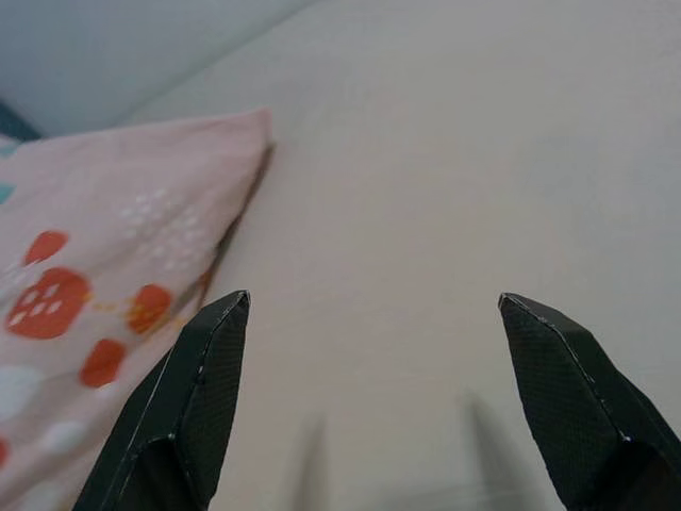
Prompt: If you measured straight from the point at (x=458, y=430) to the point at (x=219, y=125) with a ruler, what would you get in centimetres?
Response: 33.6 centimeters

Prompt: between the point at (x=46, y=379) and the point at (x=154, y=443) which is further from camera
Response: the point at (x=46, y=379)

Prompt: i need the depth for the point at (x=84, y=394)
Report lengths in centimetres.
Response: 25.8 centimeters

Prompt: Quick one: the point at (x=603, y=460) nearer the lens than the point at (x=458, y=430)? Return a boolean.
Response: true

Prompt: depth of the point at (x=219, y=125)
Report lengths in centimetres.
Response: 40.1 centimeters

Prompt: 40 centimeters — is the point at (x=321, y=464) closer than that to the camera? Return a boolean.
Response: true

